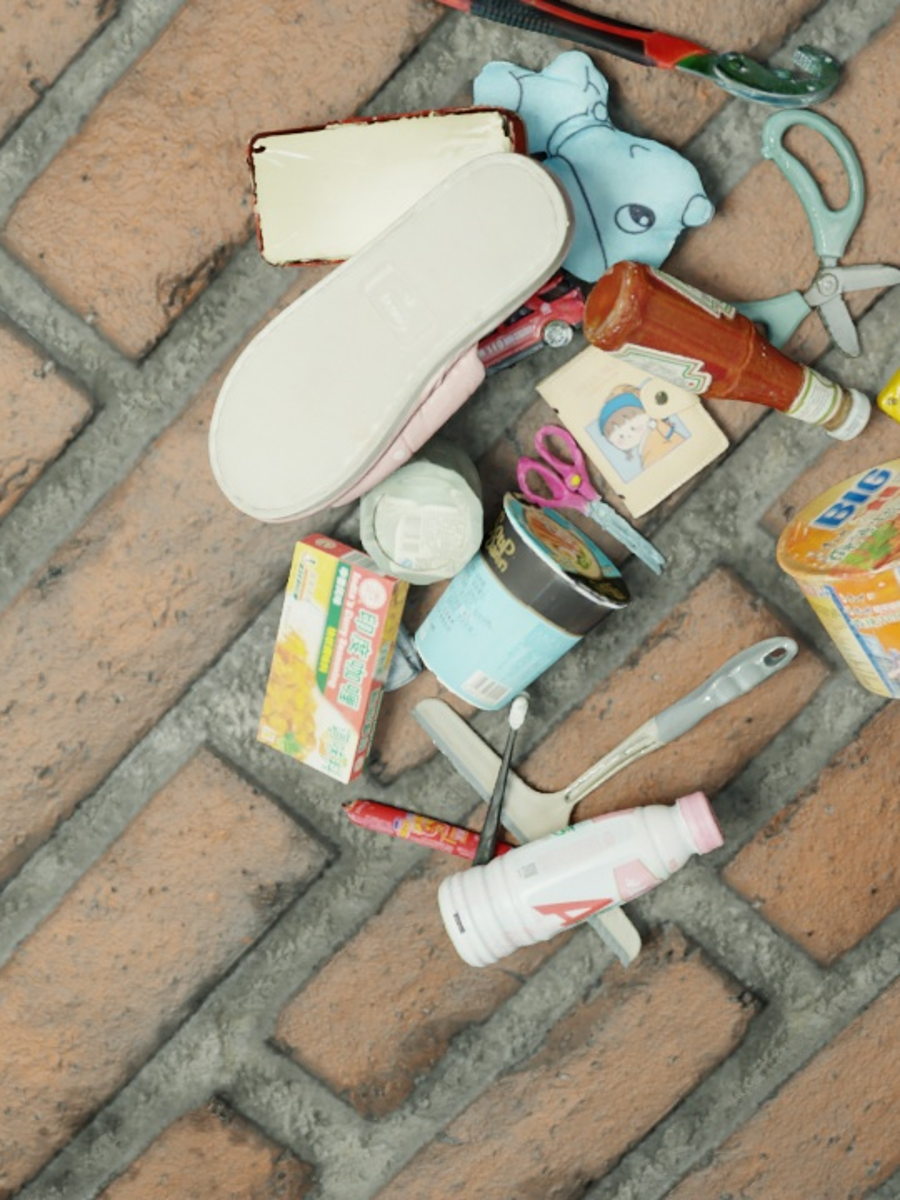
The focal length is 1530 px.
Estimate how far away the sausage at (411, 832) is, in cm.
110.6
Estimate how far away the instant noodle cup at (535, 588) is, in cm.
102.8
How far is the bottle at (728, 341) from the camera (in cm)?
99.2
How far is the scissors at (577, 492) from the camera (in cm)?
104.4
